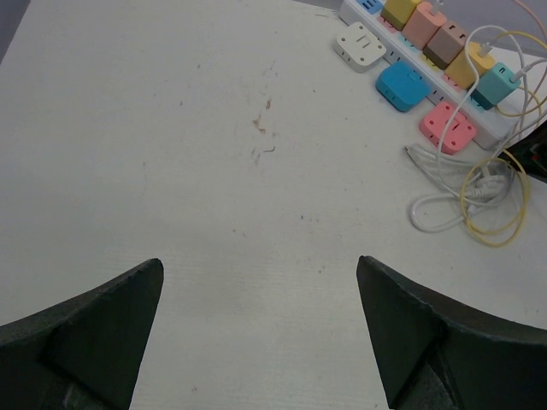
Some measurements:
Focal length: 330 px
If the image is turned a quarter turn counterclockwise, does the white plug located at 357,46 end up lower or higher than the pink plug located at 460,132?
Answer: lower
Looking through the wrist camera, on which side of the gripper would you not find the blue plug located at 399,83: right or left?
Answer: left
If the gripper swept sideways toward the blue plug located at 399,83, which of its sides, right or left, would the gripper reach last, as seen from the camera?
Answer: right
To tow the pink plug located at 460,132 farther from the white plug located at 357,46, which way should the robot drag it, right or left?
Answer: right
